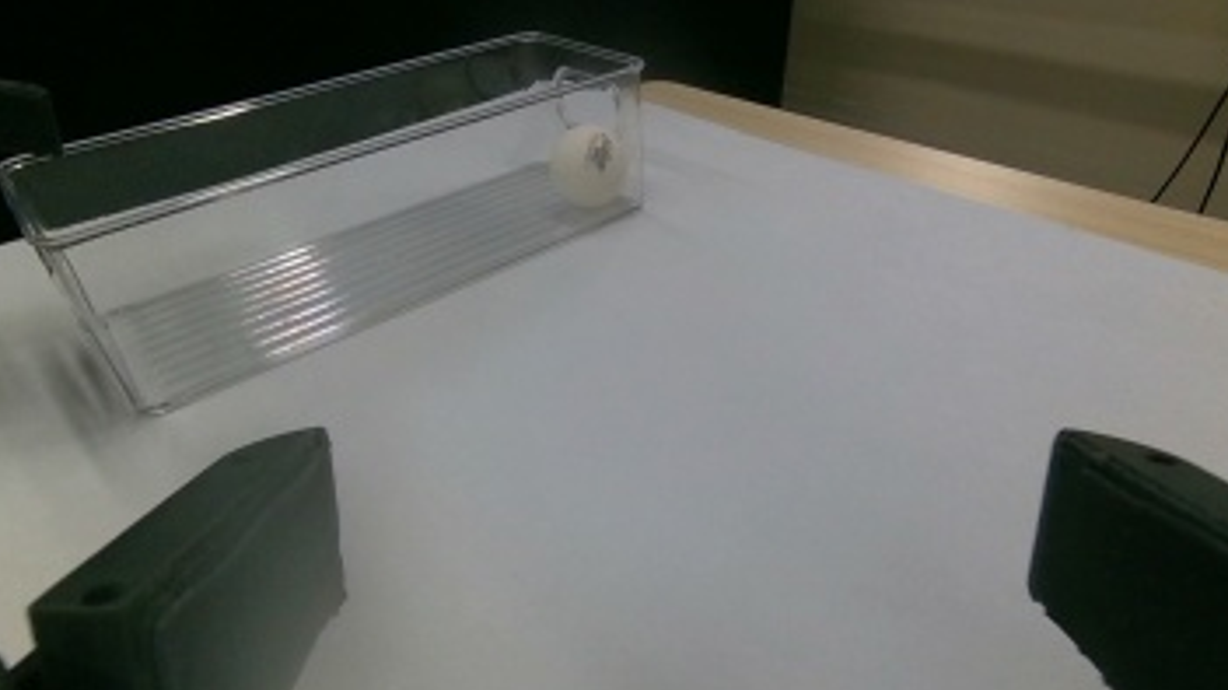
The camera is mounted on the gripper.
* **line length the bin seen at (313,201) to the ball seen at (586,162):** 13.1 cm
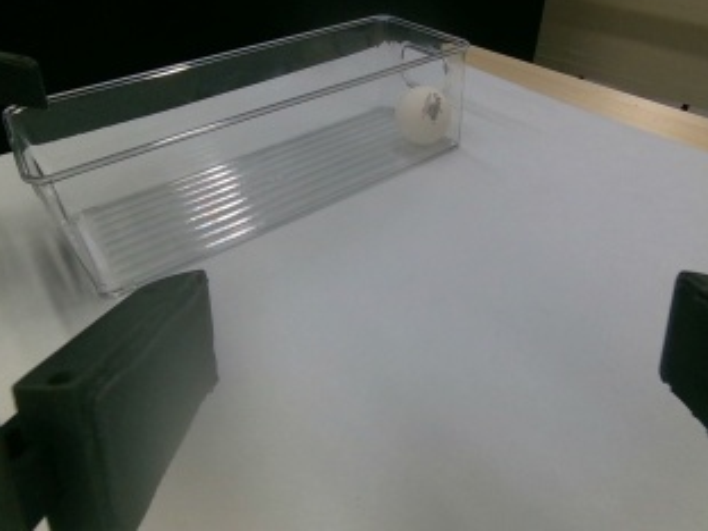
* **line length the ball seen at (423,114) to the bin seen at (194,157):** 14.8 cm
